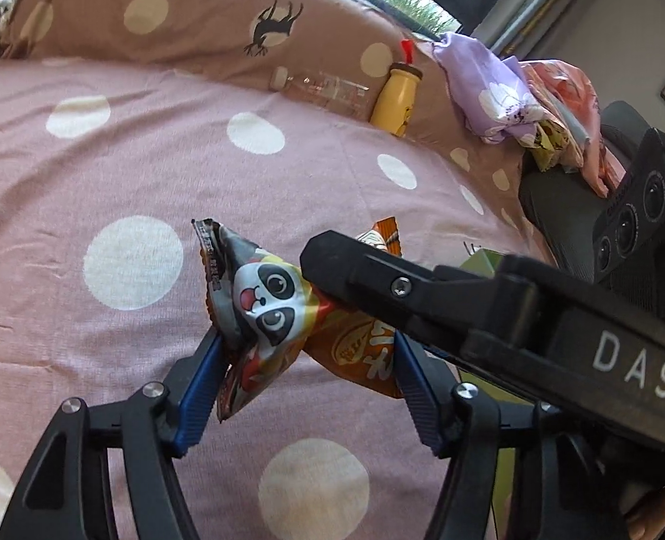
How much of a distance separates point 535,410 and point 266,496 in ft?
0.447

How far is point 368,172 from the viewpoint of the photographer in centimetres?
35.9

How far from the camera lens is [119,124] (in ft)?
0.654

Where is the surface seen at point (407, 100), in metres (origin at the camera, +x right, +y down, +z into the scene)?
(0.139, -0.300, 0.469)

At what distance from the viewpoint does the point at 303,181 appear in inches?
11.24

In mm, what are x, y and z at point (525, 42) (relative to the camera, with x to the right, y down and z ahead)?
(856, -949, 813)

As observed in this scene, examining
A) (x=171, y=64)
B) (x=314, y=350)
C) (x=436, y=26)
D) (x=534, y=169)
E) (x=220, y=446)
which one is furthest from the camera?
(x=436, y=26)

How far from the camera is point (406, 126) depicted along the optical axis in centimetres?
50.2

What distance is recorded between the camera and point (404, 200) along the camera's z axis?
362mm

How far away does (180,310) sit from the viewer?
163mm

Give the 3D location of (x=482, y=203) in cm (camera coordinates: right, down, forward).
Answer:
(30.3, -12.9, 54.4)

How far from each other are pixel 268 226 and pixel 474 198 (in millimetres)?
454

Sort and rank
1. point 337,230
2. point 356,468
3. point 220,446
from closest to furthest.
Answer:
1. point 220,446
2. point 356,468
3. point 337,230

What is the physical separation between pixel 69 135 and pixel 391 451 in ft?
1.157

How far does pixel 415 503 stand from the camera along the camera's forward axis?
0.507 ft

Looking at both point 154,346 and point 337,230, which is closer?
point 154,346

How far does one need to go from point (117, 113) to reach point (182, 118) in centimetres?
7.0

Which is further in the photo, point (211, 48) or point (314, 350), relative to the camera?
point (211, 48)

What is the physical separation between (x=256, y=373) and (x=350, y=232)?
0.203m

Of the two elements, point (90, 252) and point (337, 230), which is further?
point (337, 230)

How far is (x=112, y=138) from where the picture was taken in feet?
0.623

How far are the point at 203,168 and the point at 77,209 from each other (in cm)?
11.3

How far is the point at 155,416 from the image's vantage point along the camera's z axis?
0.062 metres
